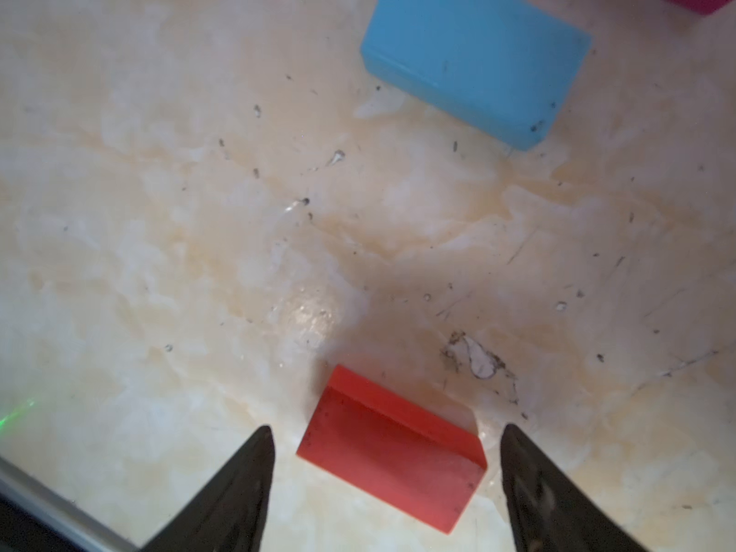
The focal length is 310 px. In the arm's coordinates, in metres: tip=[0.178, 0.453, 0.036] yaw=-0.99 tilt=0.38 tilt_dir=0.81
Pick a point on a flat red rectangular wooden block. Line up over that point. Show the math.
Flat red rectangular wooden block: at (388, 454)
Spot straight below the gripper: (385, 430)
Error right in the image ~ 0.000 m
Error up in the image ~ -0.009 m
Image right, in the arm's axes = (cos(yaw), sin(yaw)) = (cos(-0.99), sin(-0.99)) = (0.549, -0.836)
Image up, in the arm's axes = (-sin(yaw), cos(yaw)) = (0.836, 0.549)
Move = error right * image right + error up * image up = 0.000 * (0.549, -0.836) + (-0.009) * (0.836, 0.549) = (-0.008, -0.005) m
New position = tip + move = (0.178, 0.453) + (-0.008, -0.005) = (0.170, 0.448) m
Length of the move = sqrt((-0.008)**2 + (-0.005)**2) = 0.009 m
Lined up already (within 0.02 m)? 0.009 < 0.02, so yes
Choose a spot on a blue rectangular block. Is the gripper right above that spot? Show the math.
Blue rectangular block: at (474, 67)
Spot straight below the gripper: (385, 430)
Error right in the image ~ 0.024 m
Error up in the image ~ 0.104 m
Image right, in the arm's axes = (cos(yaw), sin(yaw)) = (cos(-0.99), sin(-0.99)) = (0.549, -0.836)
Image up, in the arm's axes = (-sin(yaw), cos(yaw)) = (0.836, 0.549)
Move = error right * image right + error up * image up = 0.024 * (0.549, -0.836) + 0.104 * (0.836, 0.549) = (0.100, 0.037) m
New position = tip + move = (0.178, 0.453) + (0.100, 0.037) = (0.278, 0.490) m
Length of the move = sqrt(0.100**2 + 0.037**2) = 0.107 m
Lined up (within 0.02 m)? 0.107 >= 0.02, so no
